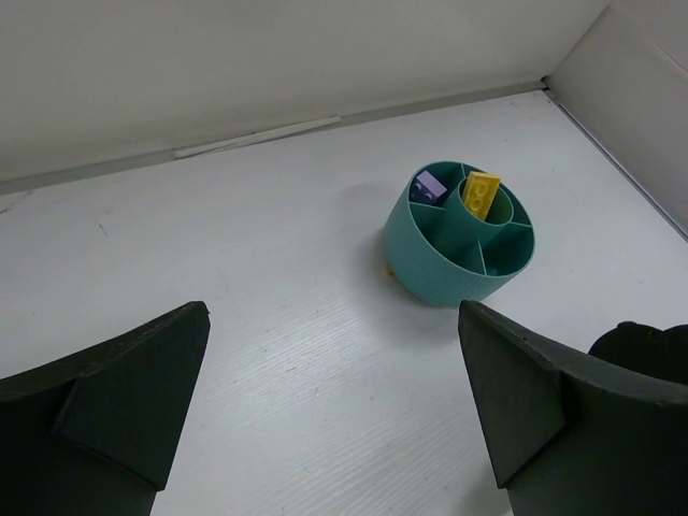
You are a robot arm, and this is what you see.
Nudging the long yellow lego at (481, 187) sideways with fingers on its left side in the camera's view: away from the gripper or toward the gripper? Away from the gripper
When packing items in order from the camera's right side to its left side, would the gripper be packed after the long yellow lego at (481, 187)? Yes
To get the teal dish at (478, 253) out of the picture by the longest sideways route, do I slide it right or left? Left
